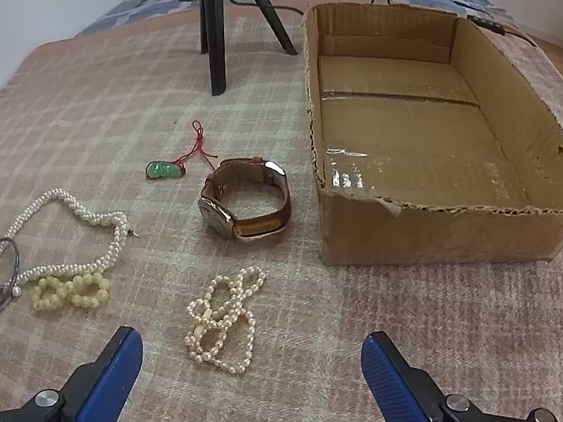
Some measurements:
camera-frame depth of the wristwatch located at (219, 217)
20.1 centimetres
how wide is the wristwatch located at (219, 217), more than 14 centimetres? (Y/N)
N
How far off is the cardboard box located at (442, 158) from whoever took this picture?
21.3 centimetres
